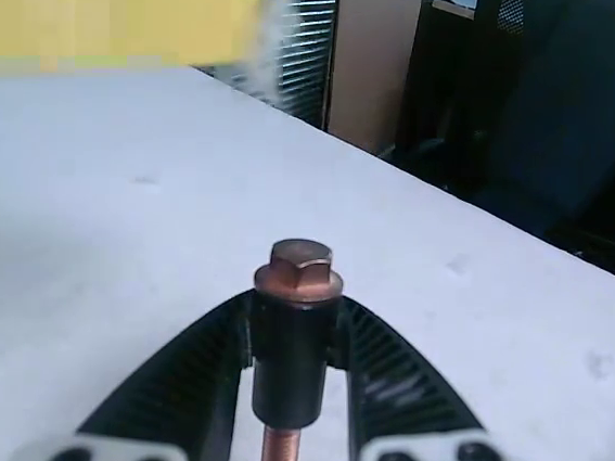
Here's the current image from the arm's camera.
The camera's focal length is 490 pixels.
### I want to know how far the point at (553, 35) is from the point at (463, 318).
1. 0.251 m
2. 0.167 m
1.

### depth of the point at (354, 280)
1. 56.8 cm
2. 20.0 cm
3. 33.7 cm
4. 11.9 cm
3.

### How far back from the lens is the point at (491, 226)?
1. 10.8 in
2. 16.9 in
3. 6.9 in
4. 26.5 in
2.

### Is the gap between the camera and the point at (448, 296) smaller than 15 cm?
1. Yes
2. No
2.

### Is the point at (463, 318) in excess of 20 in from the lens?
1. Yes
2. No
2.

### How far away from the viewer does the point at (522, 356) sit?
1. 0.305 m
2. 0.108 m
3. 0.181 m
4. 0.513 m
1.

